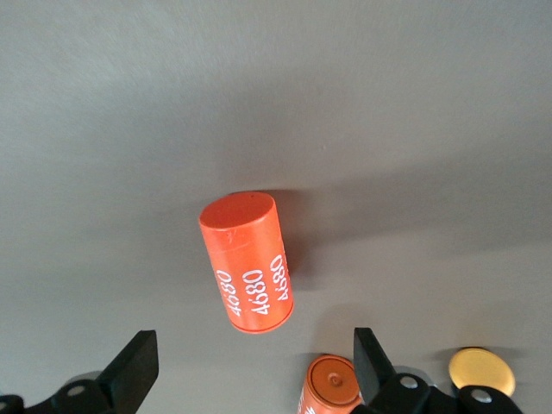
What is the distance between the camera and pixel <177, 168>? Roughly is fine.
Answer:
216 mm
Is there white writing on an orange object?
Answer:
Yes, there is
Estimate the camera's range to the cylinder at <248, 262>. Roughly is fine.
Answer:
190 mm
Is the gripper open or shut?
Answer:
Open
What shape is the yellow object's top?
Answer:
It is round, like a disc.
